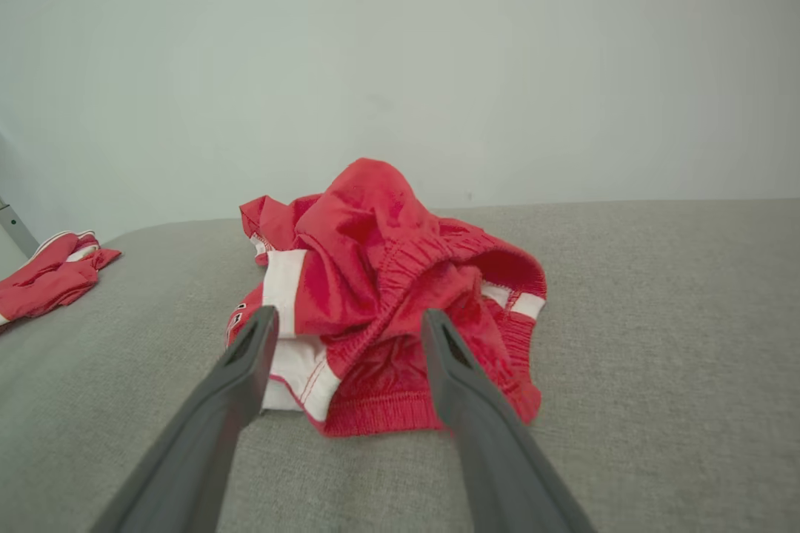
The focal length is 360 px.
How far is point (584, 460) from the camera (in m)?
0.138
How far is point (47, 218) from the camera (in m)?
1.063
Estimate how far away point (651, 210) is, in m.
0.277
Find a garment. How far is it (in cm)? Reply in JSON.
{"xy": [370, 261], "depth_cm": 16.1}
